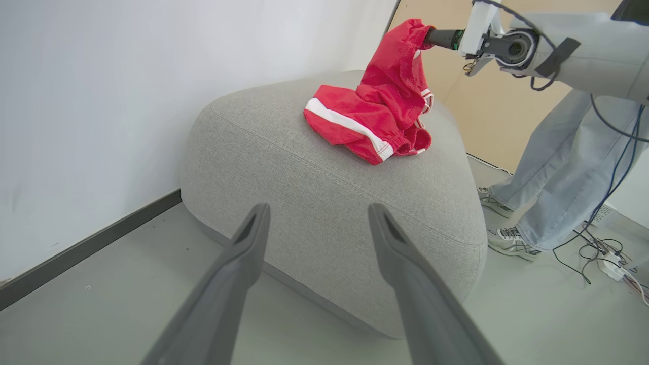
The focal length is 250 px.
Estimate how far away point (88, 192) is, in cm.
39.9
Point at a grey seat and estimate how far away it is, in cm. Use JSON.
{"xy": [257, 158], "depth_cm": 37.8}
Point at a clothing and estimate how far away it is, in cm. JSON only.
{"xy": [366, 118], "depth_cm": 36.9}
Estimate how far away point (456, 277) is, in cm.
33.6
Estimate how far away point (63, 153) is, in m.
0.334
